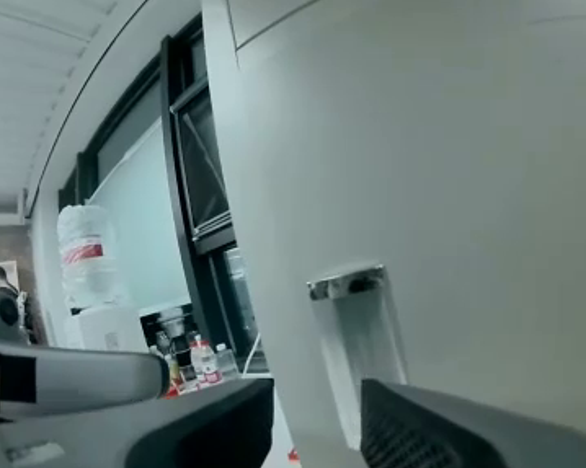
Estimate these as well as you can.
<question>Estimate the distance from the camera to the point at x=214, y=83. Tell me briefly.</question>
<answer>About 0.177 m.</answer>
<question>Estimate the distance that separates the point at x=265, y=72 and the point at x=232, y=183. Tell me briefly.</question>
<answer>I'd say 0.079 m.</answer>
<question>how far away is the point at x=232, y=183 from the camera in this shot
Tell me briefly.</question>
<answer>Somewhere near 0.164 m.</answer>
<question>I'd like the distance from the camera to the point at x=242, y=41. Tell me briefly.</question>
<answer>I'd estimate 0.166 m.</answer>
